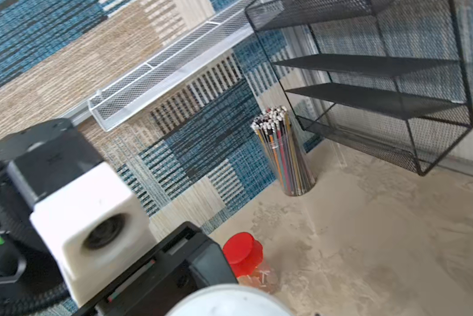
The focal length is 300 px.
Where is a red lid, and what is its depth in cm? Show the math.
Position in the image: (242, 249)
Endpoints: (235, 235), (253, 270)
Span in the image = sqrt((253 - 235)**2 + (270 - 235)**2) = 39 px
True span ~ 6.6 cm
Depth = focal length * true span / span in the image = 300 * 6.6 / 39 = 50.8 cm
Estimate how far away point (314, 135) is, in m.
0.82
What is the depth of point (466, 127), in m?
0.49
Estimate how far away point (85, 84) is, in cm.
63.5
